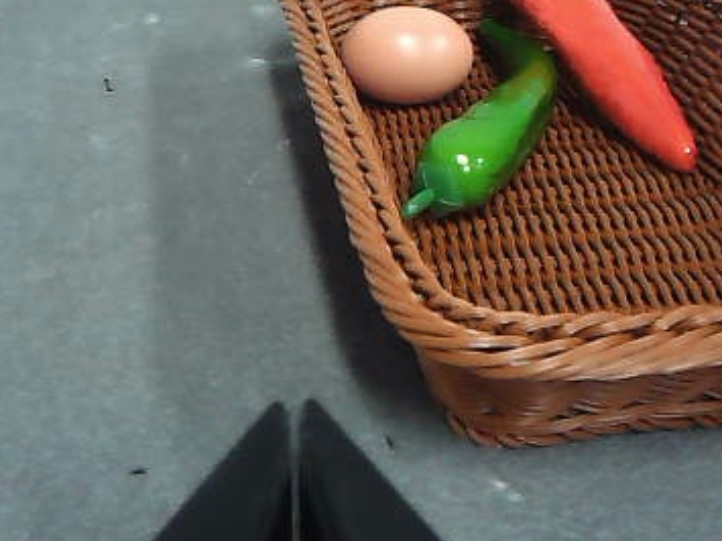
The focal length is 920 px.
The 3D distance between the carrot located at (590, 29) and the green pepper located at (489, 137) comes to 9.7 centimeters.
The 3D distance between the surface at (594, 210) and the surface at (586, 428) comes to 11.4 centimeters.
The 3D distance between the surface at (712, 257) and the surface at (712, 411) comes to 8.2 centimeters.
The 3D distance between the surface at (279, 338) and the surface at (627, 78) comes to 19.0 centimeters.
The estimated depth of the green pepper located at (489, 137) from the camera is 34.7 centimeters.
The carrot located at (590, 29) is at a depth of 40.7 centimeters.
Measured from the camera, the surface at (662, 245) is 34.9 centimeters away.
